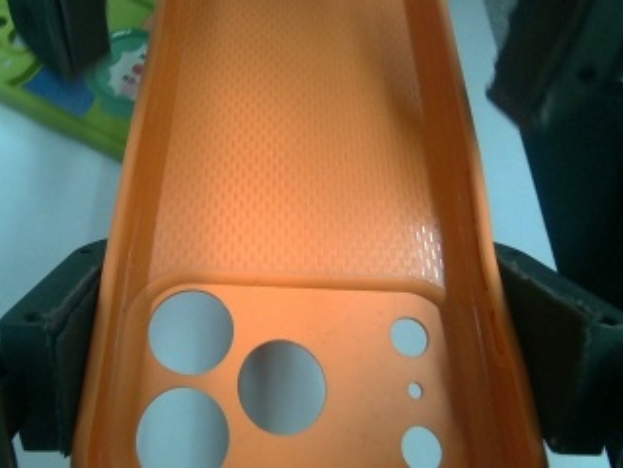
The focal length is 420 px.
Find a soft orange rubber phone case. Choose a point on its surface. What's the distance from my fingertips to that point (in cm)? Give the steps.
Where the fingertips would meet: pixel (291, 262), depth: about 11.4 cm
Soft orange rubber phone case: pixel (300, 195), depth: about 9.1 cm
Ahead = object depth - fingertip depth = 9.1 - 11.4 = -2.3 cm
Right of the fingertips: about 0.0 cm
Down from the fingertips: about -1.6 cm
Distance = sqrt(ahead^2 + right^2 + down^2) = sqrt((-2.3)^2 + 0.0^2 + (-1.6)^2) = 2.8 cm
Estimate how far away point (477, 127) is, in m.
0.193
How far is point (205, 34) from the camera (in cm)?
11.0
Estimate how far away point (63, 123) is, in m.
0.169
